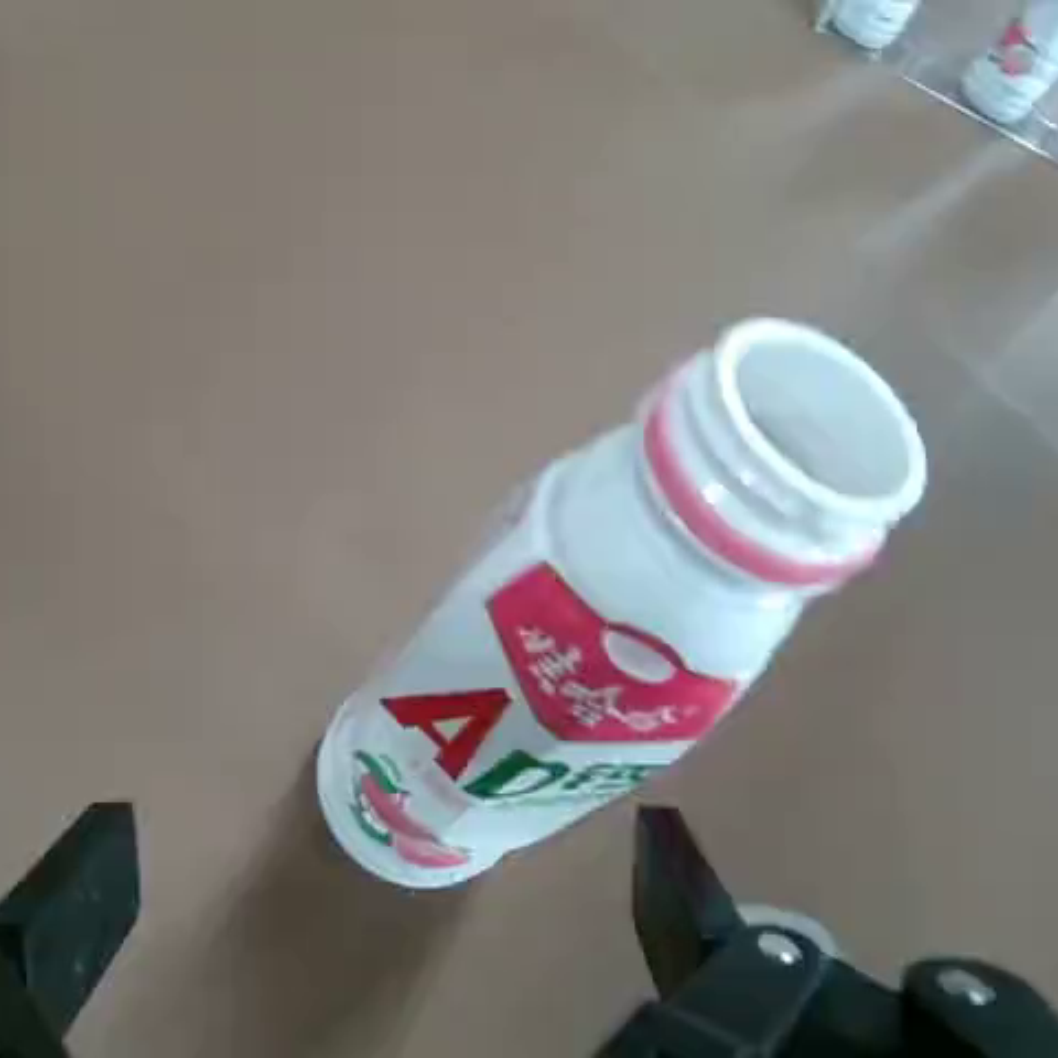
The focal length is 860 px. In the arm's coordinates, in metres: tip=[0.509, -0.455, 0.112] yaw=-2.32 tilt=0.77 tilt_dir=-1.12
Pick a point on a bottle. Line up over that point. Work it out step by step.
Bottle: at (640, 583)
Spot straight below the gripper: (285, 918)
Error right in the picture ~ 0.029 m
Error up in the picture ~ 0.029 m
Picture right, in the arm's axes = (cos(yaw), sin(yaw)) = (cos(-2.32), sin(-2.32)) = (-0.681, -0.732)
Picture up, in the arm's axes = (-sin(yaw), cos(yaw)) = (0.732, -0.681)
Move = error right * picture right + error up * picture up = 0.029 * (-0.681, -0.732) + 0.029 * (0.732, -0.681) = (0.001, -0.041) m
Target = tip + move = (0.509, -0.455) + (0.001, -0.041) = (0.510, -0.496) m
Length of the move = sqrt(0.001**2 + (-0.041)**2) = 0.041 m
Lined up already (within 0.02 m)? 0.041 >= 0.02, so no
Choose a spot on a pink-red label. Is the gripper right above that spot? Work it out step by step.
Pink-red label: at (600, 682)
Spot straight below the gripper: (285, 918)
Error right in the picture ~ 0.030 m
Error up in the picture ~ 0.020 m
Picture right, in the arm's axes = (cos(yaw), sin(yaw)) = (cos(-2.32), sin(-2.32)) = (-0.681, -0.732)
Picture up, in the arm's axes = (-sin(yaw), cos(yaw)) = (0.732, -0.681)
Move = error right * picture right + error up * picture up = 0.030 * (-0.681, -0.732) + 0.020 * (0.732, -0.681) = (-0.006, -0.036) m
Target = tip + move = (0.509, -0.455) + (-0.006, -0.036) = (0.503, -0.491) m
Length of the move = sqrt((-0.006)**2 + (-0.036)**2) = 0.036 m
Lined up (within 0.02 m)? 0.036 >= 0.02, so no
